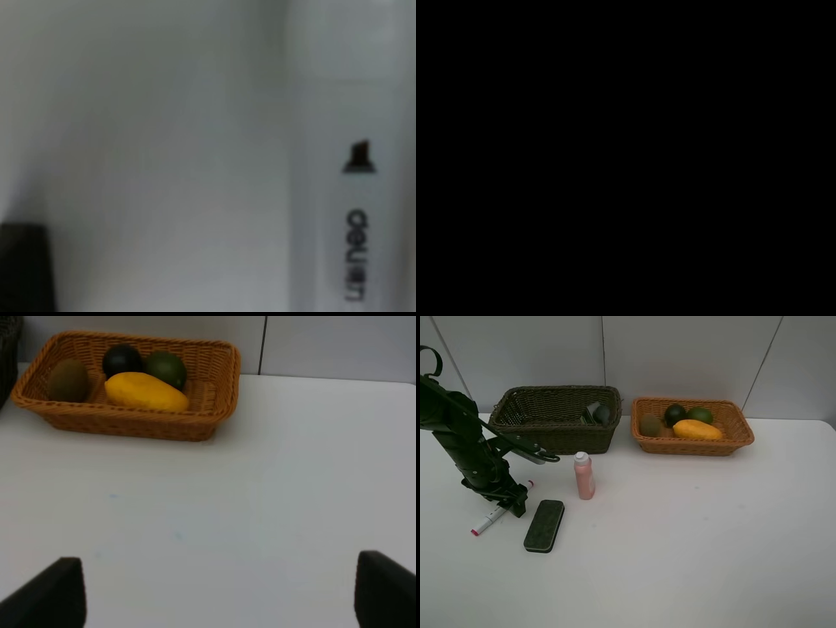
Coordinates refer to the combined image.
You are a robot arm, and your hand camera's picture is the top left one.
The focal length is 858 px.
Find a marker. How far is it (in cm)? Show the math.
Location: (352, 47)
Edges: (290, 57), (415, 57)
Apparent span = 415 - 290 = 125 px
Real span ≈ 1.5 cm
Distance = focal length × real span / apparent span = 858 × 1.5 / 125 = 10.3 cm
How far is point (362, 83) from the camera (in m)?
0.099
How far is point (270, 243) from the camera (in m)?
0.120
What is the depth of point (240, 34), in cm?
11.1
